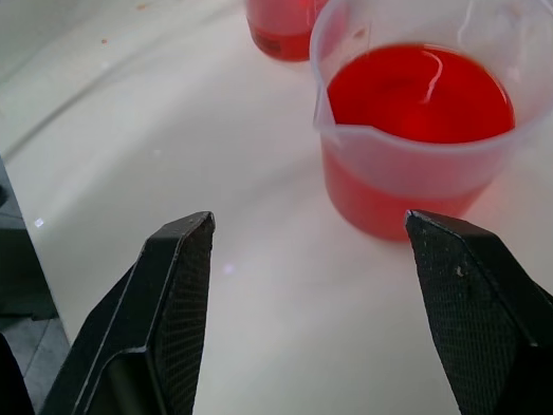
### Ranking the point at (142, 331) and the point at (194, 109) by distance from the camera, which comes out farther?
point at (194, 109)

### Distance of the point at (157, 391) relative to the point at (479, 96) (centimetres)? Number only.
19.2

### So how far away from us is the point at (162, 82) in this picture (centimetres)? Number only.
29.0

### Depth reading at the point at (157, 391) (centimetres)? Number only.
6.1

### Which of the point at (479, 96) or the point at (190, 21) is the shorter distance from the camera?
point at (479, 96)

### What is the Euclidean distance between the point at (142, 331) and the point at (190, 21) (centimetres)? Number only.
30.2

